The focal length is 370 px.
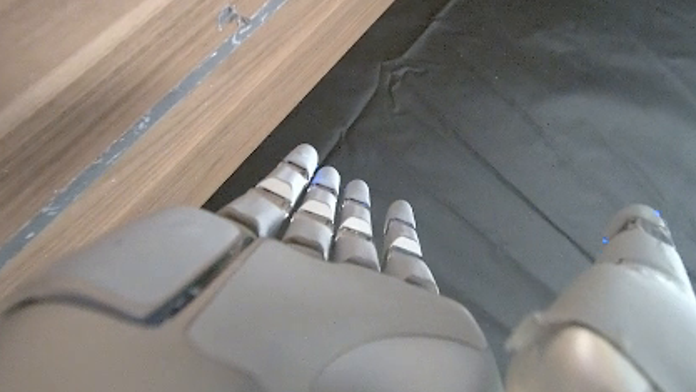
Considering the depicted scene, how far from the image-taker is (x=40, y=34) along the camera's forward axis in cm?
14.5

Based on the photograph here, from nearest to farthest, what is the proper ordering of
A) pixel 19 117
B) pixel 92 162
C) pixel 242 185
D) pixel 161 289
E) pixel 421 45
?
pixel 161 289 → pixel 19 117 → pixel 92 162 → pixel 242 185 → pixel 421 45

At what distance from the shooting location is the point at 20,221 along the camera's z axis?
0.22m

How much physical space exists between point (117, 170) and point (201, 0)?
0.397 feet

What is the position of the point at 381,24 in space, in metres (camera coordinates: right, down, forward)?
(0.054, -0.249, 0.566)

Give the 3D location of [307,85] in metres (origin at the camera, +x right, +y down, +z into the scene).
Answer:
(-0.051, -0.138, 0.503)

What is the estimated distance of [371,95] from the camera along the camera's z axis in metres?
0.54

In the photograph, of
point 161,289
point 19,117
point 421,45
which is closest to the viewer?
point 161,289

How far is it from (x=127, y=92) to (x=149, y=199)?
0.15 metres

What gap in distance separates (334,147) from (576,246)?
41.5 cm

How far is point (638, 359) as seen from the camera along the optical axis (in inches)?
1.83

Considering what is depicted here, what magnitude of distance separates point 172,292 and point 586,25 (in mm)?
776

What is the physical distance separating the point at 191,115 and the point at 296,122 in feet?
0.79

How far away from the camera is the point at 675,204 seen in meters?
0.60

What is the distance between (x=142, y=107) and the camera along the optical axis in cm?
23.2

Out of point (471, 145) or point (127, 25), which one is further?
point (471, 145)

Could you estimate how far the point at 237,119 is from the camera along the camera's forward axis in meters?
0.38

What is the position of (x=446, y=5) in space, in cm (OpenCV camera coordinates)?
(16.5, -29.2, 58.5)

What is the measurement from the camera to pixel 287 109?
1.650ft

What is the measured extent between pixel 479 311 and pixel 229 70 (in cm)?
44.7

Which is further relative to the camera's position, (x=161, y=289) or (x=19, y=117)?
(x=19, y=117)

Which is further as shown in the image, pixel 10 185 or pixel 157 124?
pixel 157 124

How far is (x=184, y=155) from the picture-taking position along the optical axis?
332 mm
